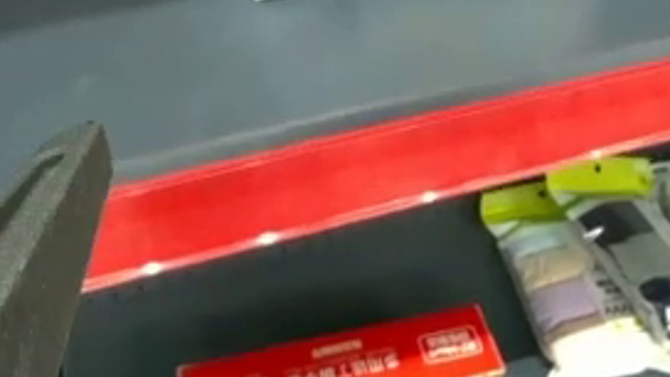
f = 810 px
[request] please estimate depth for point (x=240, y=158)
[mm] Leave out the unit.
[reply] 331
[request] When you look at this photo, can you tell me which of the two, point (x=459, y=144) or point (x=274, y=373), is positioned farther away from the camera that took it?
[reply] point (x=274, y=373)
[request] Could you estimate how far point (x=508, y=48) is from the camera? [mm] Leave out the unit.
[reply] 371
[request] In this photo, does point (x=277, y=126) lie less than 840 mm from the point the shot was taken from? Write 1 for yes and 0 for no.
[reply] 1
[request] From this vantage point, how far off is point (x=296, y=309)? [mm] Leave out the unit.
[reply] 768
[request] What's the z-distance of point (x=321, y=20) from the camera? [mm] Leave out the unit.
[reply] 398
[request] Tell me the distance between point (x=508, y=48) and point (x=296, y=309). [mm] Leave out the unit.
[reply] 453
